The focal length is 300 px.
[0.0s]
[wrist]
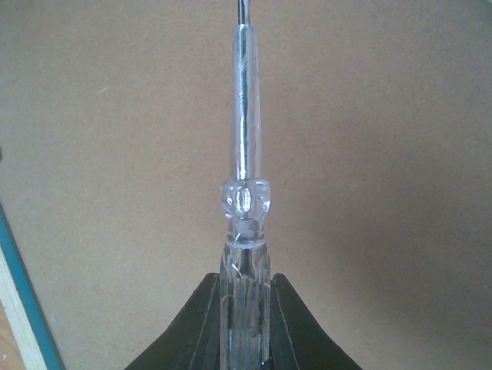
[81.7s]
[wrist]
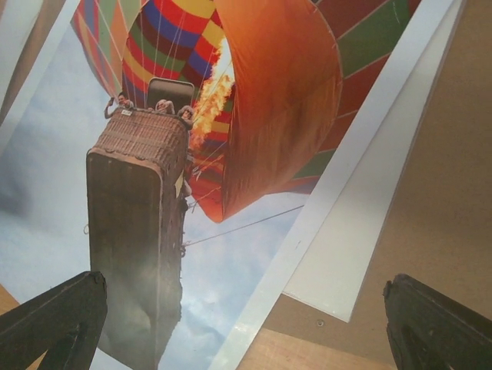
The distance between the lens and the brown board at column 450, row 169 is 7.0 in.
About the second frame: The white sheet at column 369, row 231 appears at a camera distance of 7.4 in.
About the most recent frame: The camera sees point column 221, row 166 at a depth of 8.7 in.
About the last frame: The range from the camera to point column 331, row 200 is 7.8 in.
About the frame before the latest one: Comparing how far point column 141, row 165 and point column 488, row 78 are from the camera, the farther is point column 141, row 165.
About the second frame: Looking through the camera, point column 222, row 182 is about 8.7 in away.
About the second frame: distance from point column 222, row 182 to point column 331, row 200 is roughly 3.0 in
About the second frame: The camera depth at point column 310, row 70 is 8.2 in.
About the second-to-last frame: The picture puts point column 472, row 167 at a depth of 5.5 in.
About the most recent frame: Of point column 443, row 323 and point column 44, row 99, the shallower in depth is point column 443, row 323.
